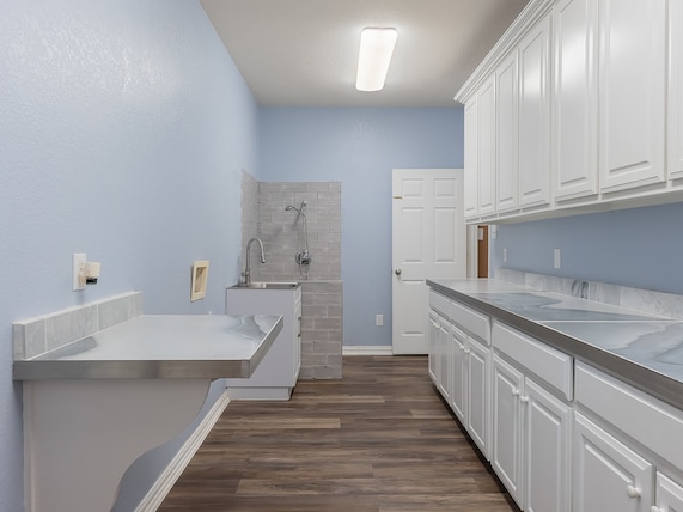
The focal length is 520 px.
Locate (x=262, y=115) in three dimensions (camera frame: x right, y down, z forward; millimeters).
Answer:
(-847, -1512, 5613)

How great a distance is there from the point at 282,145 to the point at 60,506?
459cm

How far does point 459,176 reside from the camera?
5.52 metres

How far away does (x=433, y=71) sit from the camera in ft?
14.6

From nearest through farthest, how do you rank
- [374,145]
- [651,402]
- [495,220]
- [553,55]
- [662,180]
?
[651,402]
[662,180]
[553,55]
[495,220]
[374,145]

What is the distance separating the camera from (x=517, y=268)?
3827 mm

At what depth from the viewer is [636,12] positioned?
1.77 meters

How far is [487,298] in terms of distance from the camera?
2818 mm

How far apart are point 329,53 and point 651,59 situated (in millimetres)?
2767

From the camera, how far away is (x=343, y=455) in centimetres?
296

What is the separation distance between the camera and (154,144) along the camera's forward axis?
2393 millimetres

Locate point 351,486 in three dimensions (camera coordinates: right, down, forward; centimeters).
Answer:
(5, 115, 258)

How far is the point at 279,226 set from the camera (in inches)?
207

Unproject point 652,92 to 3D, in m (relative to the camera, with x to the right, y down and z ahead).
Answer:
(1.03, -0.54, 1.69)

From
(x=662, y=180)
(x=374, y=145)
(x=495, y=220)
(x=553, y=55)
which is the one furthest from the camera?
(x=374, y=145)

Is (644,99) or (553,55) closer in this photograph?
(644,99)

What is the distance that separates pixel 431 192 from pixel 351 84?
57.1 inches

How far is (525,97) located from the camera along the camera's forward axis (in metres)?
2.85

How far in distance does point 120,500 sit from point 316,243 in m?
3.50

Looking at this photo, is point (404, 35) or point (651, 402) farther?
point (404, 35)

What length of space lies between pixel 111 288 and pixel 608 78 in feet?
6.74

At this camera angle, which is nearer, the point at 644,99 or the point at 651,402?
the point at 651,402

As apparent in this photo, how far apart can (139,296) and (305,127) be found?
12.5 ft
